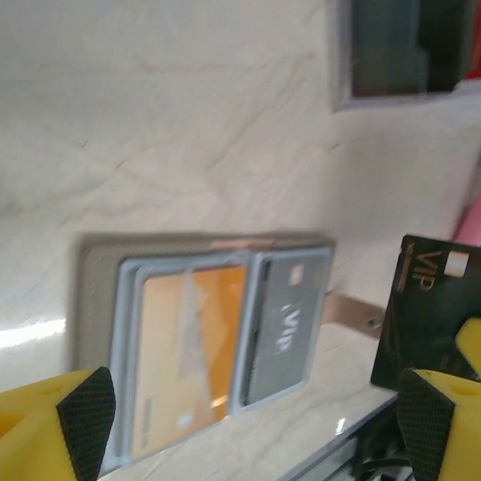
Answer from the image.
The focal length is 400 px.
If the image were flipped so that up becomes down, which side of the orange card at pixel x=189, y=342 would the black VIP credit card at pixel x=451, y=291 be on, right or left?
Right
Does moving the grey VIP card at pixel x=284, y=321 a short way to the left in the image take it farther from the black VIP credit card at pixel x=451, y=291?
Yes
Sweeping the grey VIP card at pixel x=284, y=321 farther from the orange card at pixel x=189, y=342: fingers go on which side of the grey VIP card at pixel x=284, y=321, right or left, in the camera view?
Left
